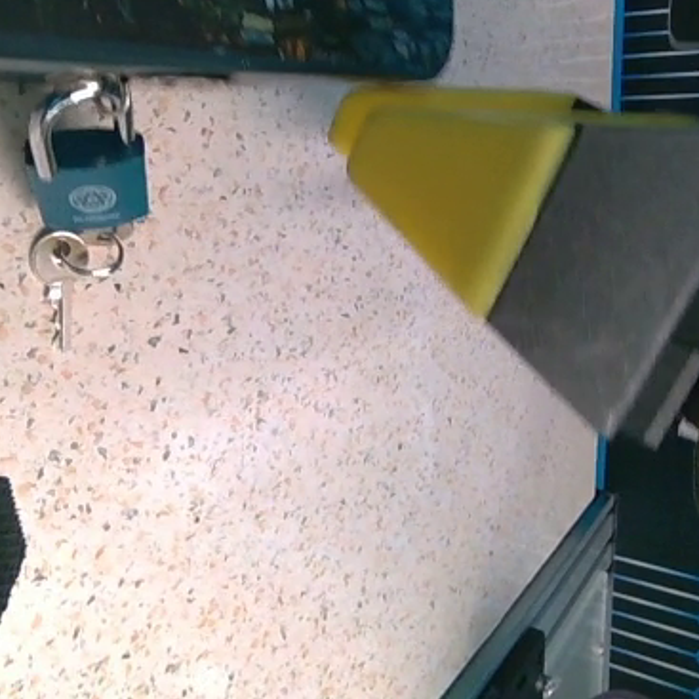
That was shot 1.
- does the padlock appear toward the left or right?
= left
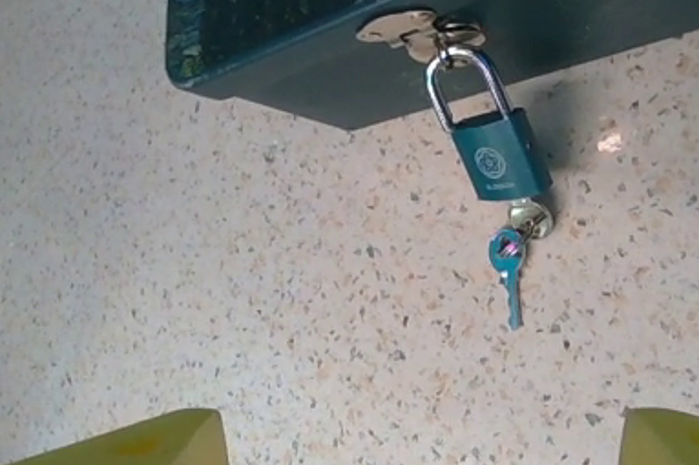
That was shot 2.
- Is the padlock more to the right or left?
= right
